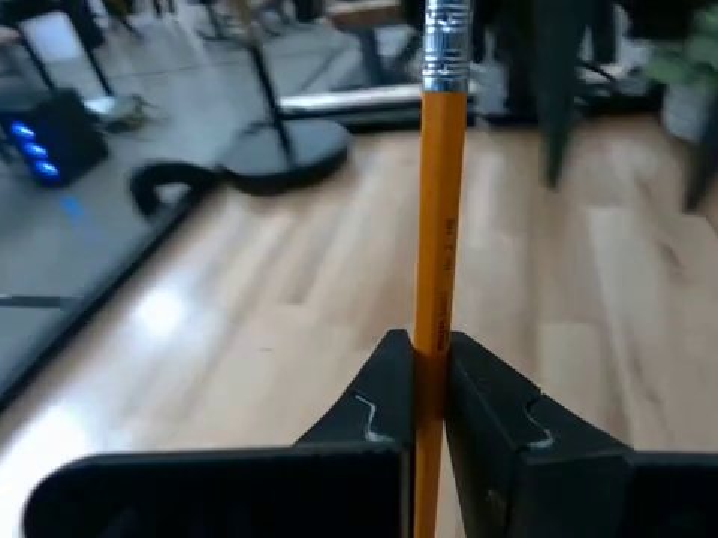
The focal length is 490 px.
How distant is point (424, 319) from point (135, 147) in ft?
13.249

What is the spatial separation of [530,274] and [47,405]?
0.370 metres

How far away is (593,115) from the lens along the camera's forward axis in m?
0.565

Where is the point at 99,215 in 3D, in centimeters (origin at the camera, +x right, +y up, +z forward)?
(-146.2, 30.0, 285.7)

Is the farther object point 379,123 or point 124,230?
point 124,230

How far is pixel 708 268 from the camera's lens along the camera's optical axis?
328mm

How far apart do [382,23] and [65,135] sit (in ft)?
8.650

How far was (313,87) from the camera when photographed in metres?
3.771

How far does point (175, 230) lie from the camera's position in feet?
1.782

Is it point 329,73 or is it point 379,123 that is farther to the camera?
point 329,73

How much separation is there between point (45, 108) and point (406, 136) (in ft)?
11.023

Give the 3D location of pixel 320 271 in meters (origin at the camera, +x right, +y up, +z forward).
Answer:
(-0.032, -0.002, 0.428)

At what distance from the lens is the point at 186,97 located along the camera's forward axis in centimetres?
440.0

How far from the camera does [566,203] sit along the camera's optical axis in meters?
0.430

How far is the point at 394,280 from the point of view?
395 millimetres

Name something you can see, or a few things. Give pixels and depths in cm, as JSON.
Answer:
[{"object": "orange pencil", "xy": [440, 224], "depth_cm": 8.4}]

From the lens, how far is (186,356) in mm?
376

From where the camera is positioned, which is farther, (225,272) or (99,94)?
(99,94)
